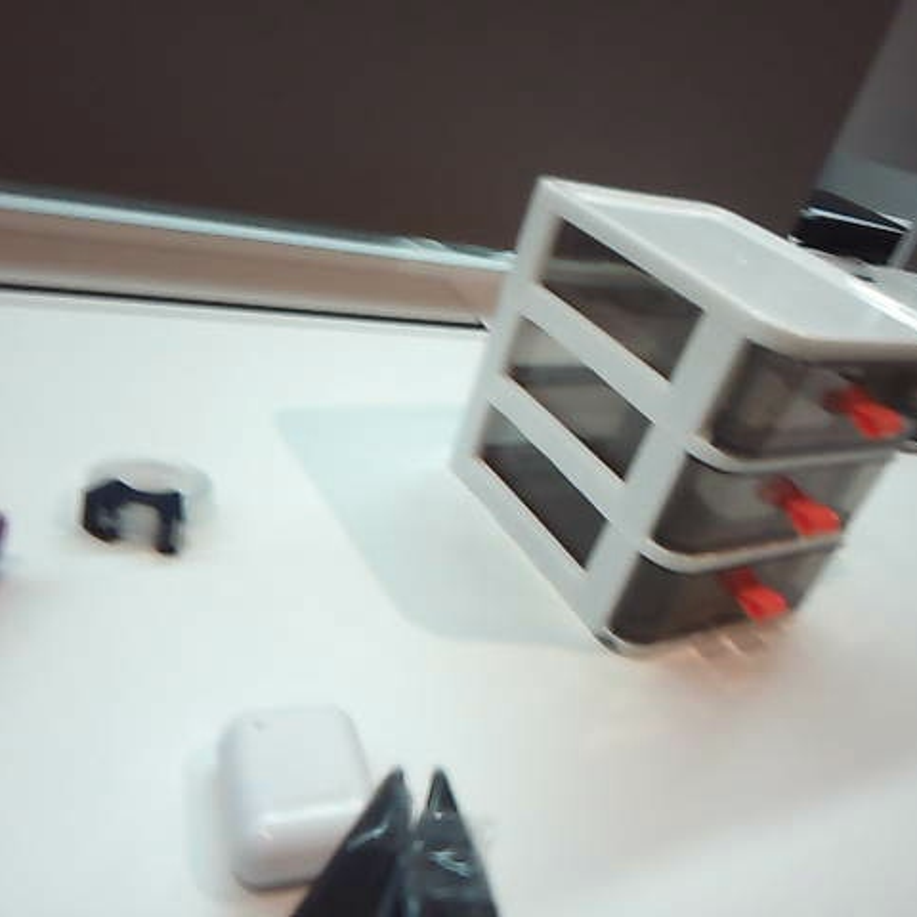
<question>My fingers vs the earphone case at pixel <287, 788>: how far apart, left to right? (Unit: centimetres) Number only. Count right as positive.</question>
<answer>-5.2</answer>
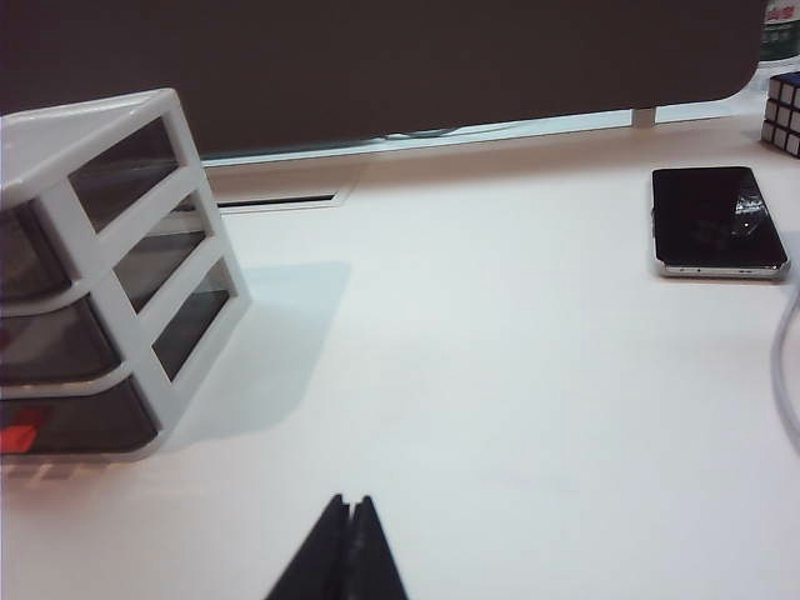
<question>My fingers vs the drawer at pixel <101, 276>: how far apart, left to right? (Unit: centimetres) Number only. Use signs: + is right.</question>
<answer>-14.3</answer>
